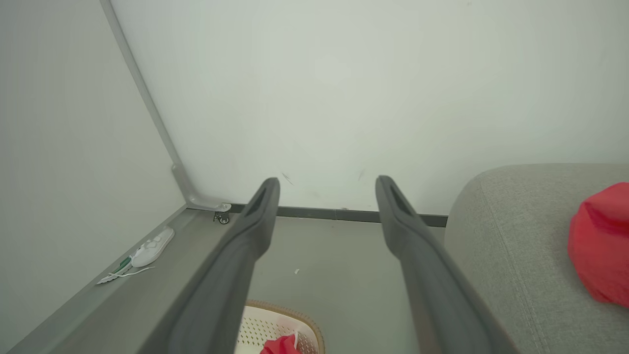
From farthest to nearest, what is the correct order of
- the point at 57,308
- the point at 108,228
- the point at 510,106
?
the point at 108,228, the point at 57,308, the point at 510,106

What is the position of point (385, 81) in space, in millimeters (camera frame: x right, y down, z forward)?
(172, -227, 586)

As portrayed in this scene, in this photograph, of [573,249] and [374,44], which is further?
[374,44]

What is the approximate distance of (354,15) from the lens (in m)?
0.533

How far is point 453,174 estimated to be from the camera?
0.660 m

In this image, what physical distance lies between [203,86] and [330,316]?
0.736 meters

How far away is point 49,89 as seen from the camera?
585mm

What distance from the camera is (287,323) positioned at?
45.8cm

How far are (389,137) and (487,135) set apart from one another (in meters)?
0.226

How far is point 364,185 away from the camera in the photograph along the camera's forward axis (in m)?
0.765

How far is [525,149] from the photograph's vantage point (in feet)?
1.876

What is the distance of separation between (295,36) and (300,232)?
1.948 feet

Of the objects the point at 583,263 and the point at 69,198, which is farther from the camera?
the point at 69,198

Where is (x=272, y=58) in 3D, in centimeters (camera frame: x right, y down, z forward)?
(-10.8, -30.8, 64.1)

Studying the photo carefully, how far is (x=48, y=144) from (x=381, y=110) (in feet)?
2.775

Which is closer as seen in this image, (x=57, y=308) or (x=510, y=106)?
(x=510, y=106)

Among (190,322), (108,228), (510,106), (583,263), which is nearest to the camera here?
(190,322)

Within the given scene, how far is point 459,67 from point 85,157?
98.2 centimetres

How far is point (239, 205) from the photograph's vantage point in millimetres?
981

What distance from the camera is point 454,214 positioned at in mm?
464

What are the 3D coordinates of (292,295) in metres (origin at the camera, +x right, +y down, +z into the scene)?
(-0.057, 0.316, 0.648)

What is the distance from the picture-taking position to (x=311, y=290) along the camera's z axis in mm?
652

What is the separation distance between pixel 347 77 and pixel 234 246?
1.987 ft
